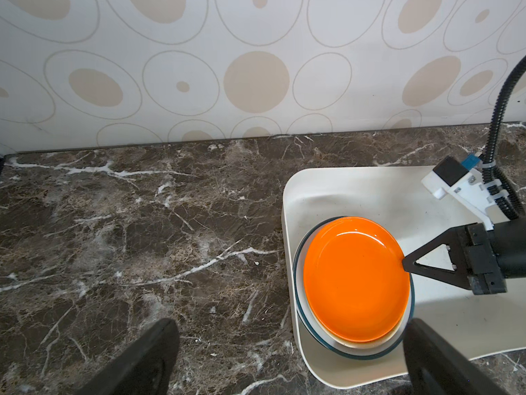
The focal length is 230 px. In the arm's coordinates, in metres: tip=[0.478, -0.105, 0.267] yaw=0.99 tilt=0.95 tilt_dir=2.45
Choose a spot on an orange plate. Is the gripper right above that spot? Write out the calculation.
Orange plate: pixel (352, 280)
Where the gripper would land: (261, 330)
Gap right in the picture ≈ 0.122 m
Gap up in the picture ≈ 0.056 m
Picture right, in the arm's axes = (cos(yaw), sin(yaw)) = (cos(0.99), sin(0.99)) = (0.549, 0.836)
Picture up, in the arm's axes = (-sin(yaw), cos(yaw)) = (-0.836, 0.549)
Move = gap right * picture right + gap up * picture up = 0.122 * (0.549, 0.836) + 0.056 * (-0.836, 0.549) = (0.020, 0.133) m
New position = tip + move = (0.478, -0.105) + (0.020, 0.133) = (0.498, 0.028) m
Length of the move = sqrt(0.020^2 + 0.133^2) = 0.134 m
Lined up (within 0.02 m)? 0.134 >= 0.02, so no
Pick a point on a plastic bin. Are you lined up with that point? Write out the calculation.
Plastic bin: pixel (462, 316)
Where the gripper would land: (261, 330)
Gap right in the picture ≈ 0.319 m
Gap up in the picture ≈ 0.013 m
Picture right, in the arm's axes = (cos(yaw), sin(yaw)) = (cos(0.99), sin(0.99)) = (0.549, 0.836)
Picture up, in the arm's axes = (-sin(yaw), cos(yaw)) = (-0.836, 0.549)
Move = gap right * picture right + gap up * picture up = 0.319 * (0.549, 0.836) + 0.013 * (-0.836, 0.549) = (0.164, 0.274) m
New position = tip + move = (0.478, -0.105) + (0.164, 0.274) = (0.642, 0.169) m
Length of the move = sqrt(0.164^2 + 0.274^2) = 0.319 m
Lined up (within 0.02 m)? 0.319 >= 0.02, so no
